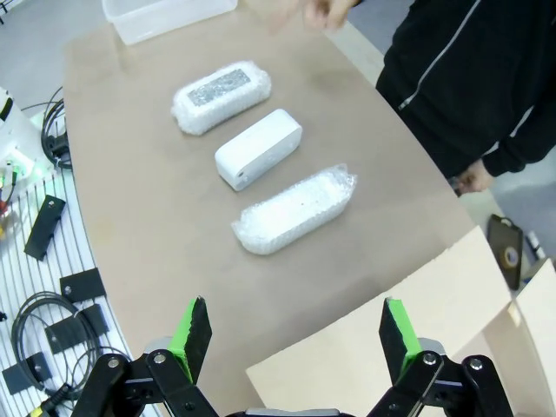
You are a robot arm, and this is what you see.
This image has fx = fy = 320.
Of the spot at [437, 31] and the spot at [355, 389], the spot at [355, 389] is lower.
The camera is 17.6 in above the table.
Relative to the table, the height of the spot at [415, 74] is 2.3 in.
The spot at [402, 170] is 0.0 in above the table.
